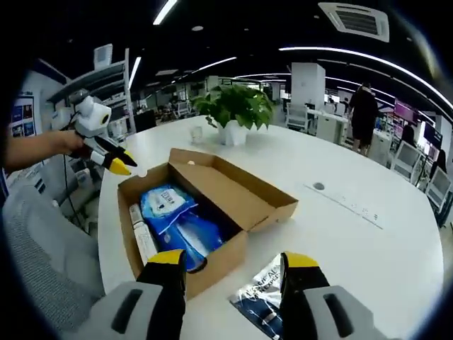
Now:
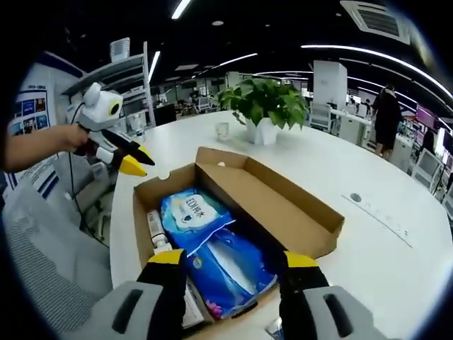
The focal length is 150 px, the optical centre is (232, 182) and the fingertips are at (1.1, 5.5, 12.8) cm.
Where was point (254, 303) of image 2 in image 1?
[204, 261]
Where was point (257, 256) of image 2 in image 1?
[215, 230]
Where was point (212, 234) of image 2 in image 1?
[179, 215]
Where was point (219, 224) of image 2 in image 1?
[185, 207]
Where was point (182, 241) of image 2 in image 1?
[157, 224]
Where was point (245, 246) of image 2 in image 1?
[206, 224]
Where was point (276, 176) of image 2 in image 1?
[238, 170]
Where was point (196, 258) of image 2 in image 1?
[166, 234]
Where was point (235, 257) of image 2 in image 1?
[196, 232]
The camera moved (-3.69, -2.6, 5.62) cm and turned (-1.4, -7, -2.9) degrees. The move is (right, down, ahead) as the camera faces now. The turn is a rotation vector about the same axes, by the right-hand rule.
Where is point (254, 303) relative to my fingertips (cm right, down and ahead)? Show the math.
Match in image 1: (204, 261)
Lens distortion: too large to triangulate
Estimated depth ≈ 13.3 cm
Right of the camera ≈ 2.6 cm
Down from the camera ≈ 14.3 cm
From the fingertips = (right, down, depth) - fingertips = (2.6, 14.3, 13.3) - (1.1, 5.5, 12.8) = (1.5, 8.8, 0.5) cm
Between the fingers? no
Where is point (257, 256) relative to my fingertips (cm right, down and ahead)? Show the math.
Match in image 1: (215, 230)
Lens distortion: too large to triangulate
Estimated depth ≈ 17.4 cm
Right of the camera ≈ 3.3 cm
Down from the camera ≈ 9.4 cm
From the fingertips = (right, down, depth) - fingertips = (3.3, 9.4, 17.4) - (1.1, 5.5, 12.8) = (2.2, 3.9, 4.6) cm
Between the fingers? no
